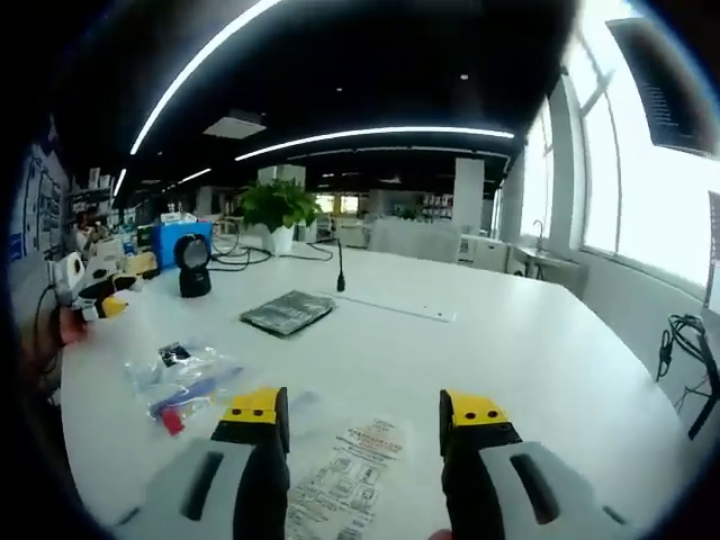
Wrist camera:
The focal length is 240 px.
the spot at pixel 439,203 camera depth (centimetres) ... 525
the spot at pixel 354,352 → the white counter @ 506,326 length (centimetres) ... 29
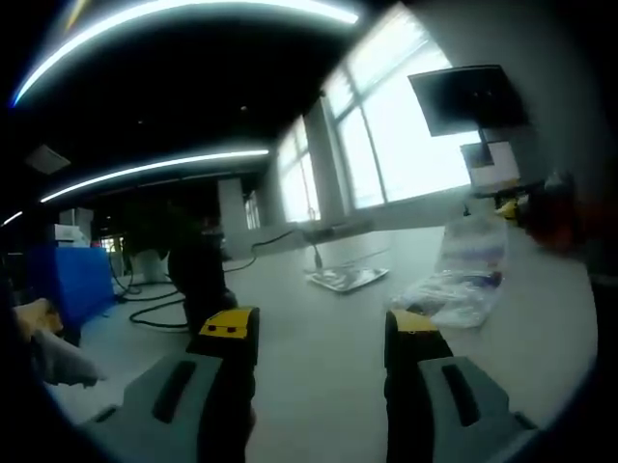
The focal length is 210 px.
the tabletop @ 319,299 camera depth (centimetres) ... 30
the plastic packet @ 454,282 → the tabletop @ 319,299 length (centimetres) ... 20
